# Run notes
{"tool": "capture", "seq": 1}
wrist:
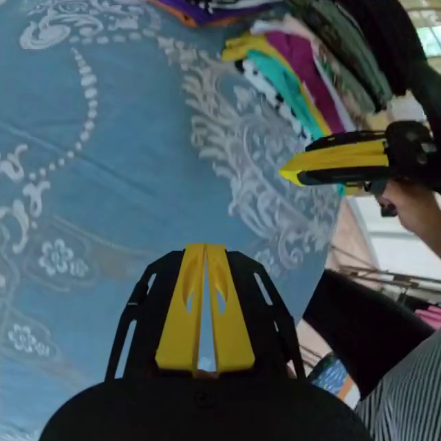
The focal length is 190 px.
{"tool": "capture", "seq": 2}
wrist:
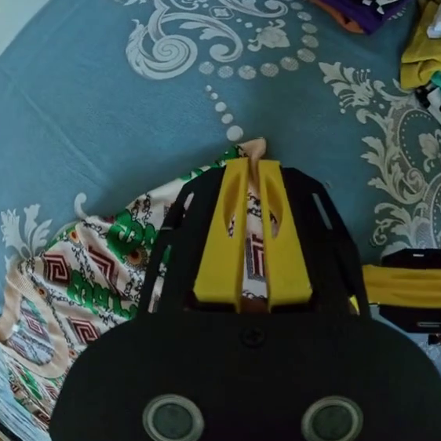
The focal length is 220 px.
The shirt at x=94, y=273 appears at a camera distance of 26.7 cm.
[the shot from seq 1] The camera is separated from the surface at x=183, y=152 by 28.8 cm.
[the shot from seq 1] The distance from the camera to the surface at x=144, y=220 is 25.5 cm.
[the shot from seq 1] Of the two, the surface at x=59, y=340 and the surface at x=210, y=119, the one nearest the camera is the surface at x=59, y=340.
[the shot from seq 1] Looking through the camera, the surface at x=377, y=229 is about 206.3 cm away.
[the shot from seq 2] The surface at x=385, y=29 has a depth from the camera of 19.5 cm.
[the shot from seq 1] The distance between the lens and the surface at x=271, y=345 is 6.1 cm.
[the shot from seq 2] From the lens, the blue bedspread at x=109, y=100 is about 24.8 cm away.
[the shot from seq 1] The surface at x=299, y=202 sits 41.7 cm from the camera.
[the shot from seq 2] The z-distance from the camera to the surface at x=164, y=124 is 24.6 cm.
